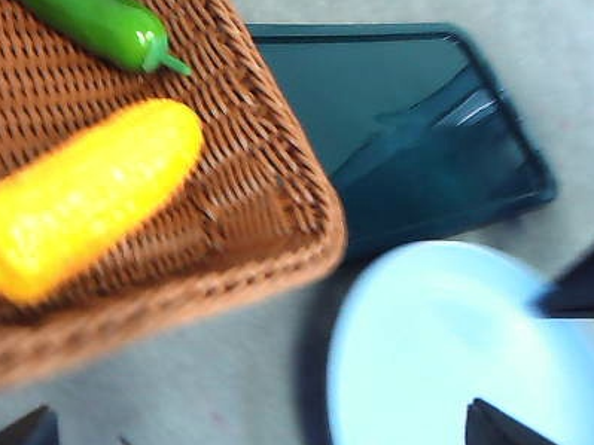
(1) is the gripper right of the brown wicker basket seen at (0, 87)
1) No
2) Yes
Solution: 2
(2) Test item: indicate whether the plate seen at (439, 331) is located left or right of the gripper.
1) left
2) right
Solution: 2
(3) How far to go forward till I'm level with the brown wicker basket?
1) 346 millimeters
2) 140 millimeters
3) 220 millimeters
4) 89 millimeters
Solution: 3
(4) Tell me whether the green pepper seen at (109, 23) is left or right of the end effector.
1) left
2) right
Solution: 1
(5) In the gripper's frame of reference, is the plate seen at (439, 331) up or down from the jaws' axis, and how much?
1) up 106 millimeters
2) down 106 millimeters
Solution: 2
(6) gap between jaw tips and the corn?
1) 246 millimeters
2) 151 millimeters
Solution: 2
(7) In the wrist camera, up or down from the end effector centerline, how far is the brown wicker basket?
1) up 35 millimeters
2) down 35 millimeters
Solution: 1
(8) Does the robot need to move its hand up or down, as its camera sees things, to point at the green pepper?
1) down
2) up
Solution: 2
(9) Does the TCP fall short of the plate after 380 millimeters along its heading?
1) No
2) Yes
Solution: 1
